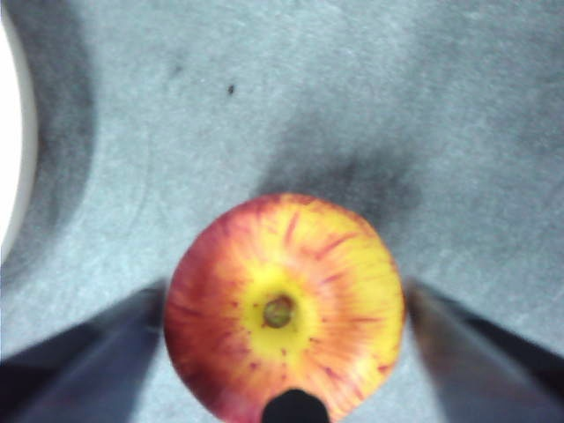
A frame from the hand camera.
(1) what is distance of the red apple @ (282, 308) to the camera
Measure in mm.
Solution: The distance from the camera to the red apple @ (282, 308) is 105 millimetres.
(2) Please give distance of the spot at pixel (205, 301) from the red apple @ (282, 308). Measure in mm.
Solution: As the crow flies, the spot at pixel (205, 301) to the red apple @ (282, 308) is 20 millimetres.
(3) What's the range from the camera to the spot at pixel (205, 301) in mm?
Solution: The distance from the camera to the spot at pixel (205, 301) is 105 millimetres.
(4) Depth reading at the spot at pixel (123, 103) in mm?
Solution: The distance between the camera and the spot at pixel (123, 103) comes out to 172 millimetres.
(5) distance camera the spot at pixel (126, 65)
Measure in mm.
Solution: In camera coordinates, the spot at pixel (126, 65) has a depth of 170 millimetres.
